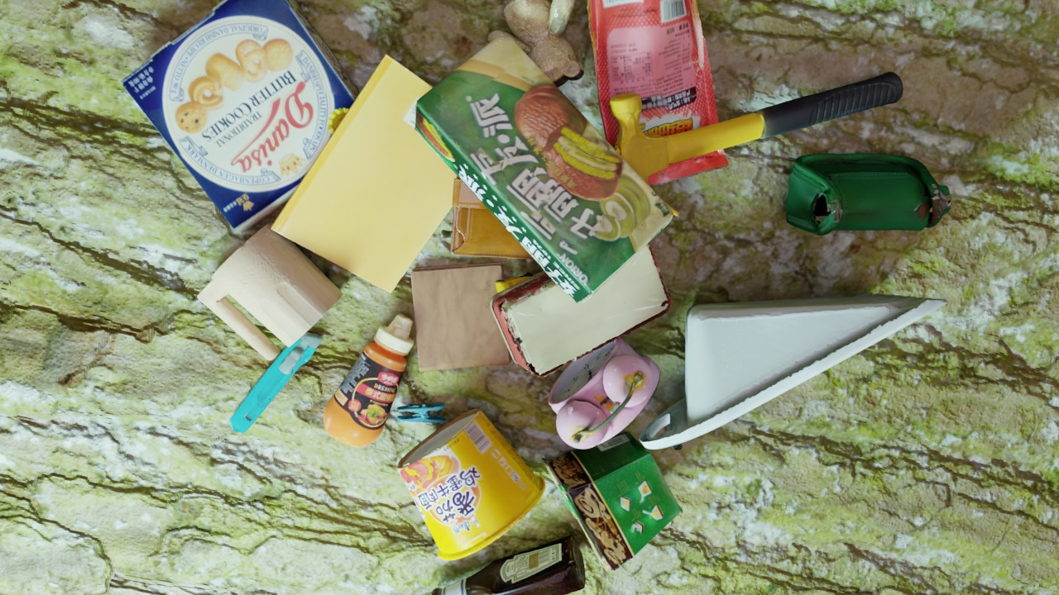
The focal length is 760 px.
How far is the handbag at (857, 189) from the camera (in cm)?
75.0
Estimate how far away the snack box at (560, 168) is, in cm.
71.5
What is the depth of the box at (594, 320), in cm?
76.8
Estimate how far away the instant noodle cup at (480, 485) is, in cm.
81.3
